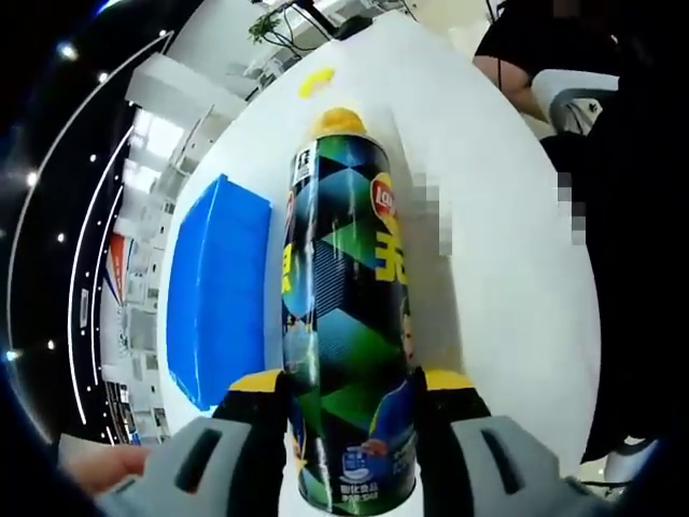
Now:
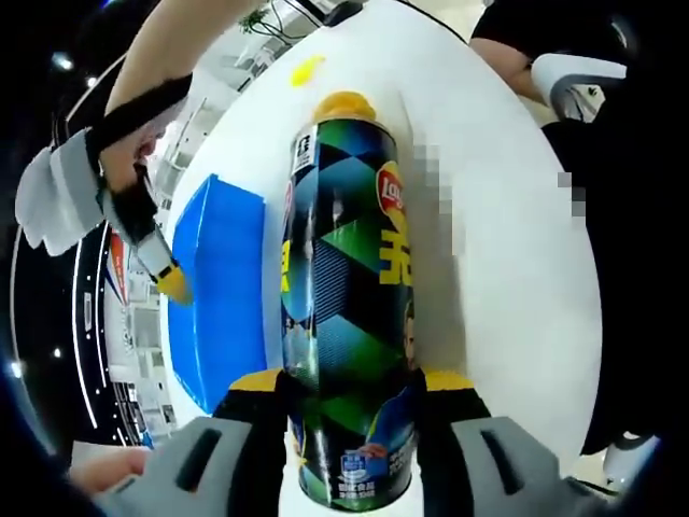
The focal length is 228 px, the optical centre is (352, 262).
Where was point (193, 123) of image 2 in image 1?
[199, 129]
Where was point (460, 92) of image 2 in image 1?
[457, 108]
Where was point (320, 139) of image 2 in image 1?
moved
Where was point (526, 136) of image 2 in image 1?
[517, 147]
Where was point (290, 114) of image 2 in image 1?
[297, 125]
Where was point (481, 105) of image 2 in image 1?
[476, 119]
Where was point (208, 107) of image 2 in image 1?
[216, 114]
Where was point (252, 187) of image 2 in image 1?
[259, 191]
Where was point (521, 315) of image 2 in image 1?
[511, 310]
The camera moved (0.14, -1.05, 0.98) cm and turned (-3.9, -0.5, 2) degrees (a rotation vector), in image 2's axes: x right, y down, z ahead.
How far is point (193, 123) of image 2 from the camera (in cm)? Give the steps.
Match in image 1: (199, 129)
Lens distortion: too large to triangulate
Depth ≈ 213.9 cm
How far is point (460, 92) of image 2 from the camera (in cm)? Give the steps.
Match in image 1: (457, 108)
Lens distortion: too large to triangulate
Depth ≈ 12.3 cm
